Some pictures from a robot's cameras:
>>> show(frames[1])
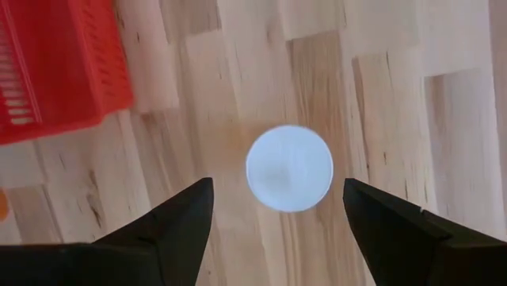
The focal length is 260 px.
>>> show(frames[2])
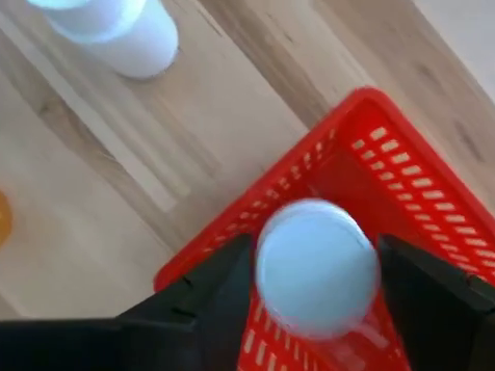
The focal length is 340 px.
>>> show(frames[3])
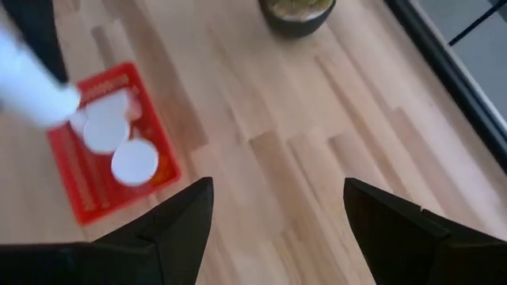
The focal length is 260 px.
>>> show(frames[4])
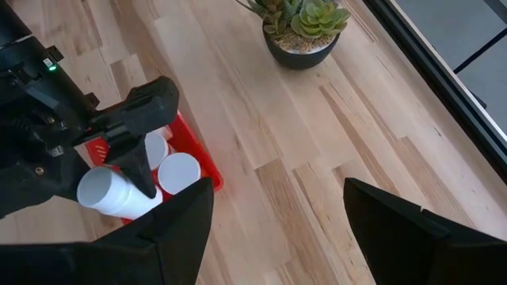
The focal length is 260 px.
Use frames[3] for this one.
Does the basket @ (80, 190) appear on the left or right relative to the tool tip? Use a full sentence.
With respect to the fingers, the basket @ (80, 190) is located on the left.

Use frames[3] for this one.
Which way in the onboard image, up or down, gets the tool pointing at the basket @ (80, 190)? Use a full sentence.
From the wrist cam's viewpoint, getting the tool on the basket @ (80, 190) means going down.

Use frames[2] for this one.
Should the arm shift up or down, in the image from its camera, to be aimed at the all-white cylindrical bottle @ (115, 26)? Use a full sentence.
Seen from the hand camera, aiming at the all-white cylindrical bottle @ (115, 26) calls for a shift up.

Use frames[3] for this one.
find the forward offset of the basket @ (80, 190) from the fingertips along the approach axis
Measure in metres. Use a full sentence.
Ignoring sideways offset, the basket @ (80, 190) is ahead of the fingertips along the approach axis by 0.140 m.

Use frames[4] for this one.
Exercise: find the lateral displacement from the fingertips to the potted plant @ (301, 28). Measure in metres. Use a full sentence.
The lateral shift required before the jaws line up with the potted plant @ (301, 28) is 0.043 m to the right.

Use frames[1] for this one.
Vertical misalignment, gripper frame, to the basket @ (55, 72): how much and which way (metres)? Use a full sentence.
Seen from the wrist camera, the basket @ (55, 72) sits off the gripper axis vertically, at 0.037 m up.

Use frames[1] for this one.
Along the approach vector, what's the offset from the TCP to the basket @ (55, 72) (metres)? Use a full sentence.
The fingertips would come level with the basket @ (55, 72) after a forward move of 0.117 m.

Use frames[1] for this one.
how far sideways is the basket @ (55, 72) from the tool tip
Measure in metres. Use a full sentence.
Taken left-right from the claw, the basket @ (55, 72) is located 0.174 m to the left.

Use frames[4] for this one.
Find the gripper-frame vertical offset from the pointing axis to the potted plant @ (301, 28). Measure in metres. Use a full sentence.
In the wrist camera image, the vertical offset of the potted plant @ (301, 28) from the gripper's pointing line is 0.077 m up.

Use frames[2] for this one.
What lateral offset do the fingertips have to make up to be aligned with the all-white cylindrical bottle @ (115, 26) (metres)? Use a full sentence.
The side-to-side move that centers the gripper on the all-white cylindrical bottle @ (115, 26) is 0.075 m to the left.

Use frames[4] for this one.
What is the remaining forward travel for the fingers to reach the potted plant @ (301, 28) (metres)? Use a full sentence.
Looking down the gripper's axis, the fingertips are behind the potted plant @ (301, 28) by 0.249 m.

